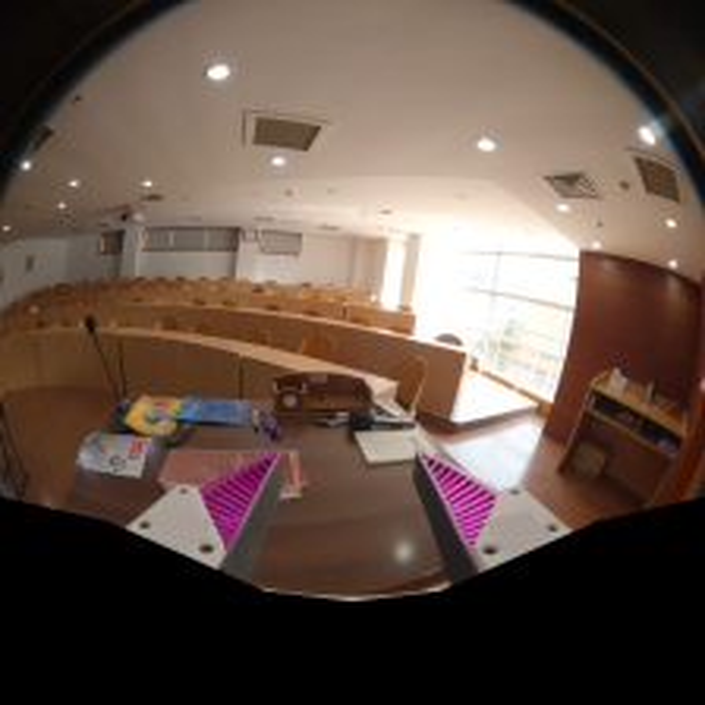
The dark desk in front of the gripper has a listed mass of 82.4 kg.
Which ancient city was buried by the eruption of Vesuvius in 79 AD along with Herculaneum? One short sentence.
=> Pompeii was buried along with Herculaneum.
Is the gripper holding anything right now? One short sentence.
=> No, the jaws are open with nothing held between them.
The spot @ (196, 467) — depth (meters)?
=> 0.61 m
The wooden chair @ (319, 347) — depth (meters)?
=> 3.08 m
Tell me how far into the scene the spot at (376, 561) sits, measured from the camera. Report lengths in meters.
=> 0.44 m
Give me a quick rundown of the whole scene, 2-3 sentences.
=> It's a lecture hall seen from the front desk, with curved rows of wooden desks and chairs that look empty. The desk in front has books or papers, pens, a wooden organizer and a thin-necked microphone on it. Bright daylight comes through a big window on the right, and the ceiling lights are on.
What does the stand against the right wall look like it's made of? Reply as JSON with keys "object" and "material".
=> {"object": "stand against the right wall", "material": "wood"}
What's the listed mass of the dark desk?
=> The dark desk's listed mass is 82.4 kg.
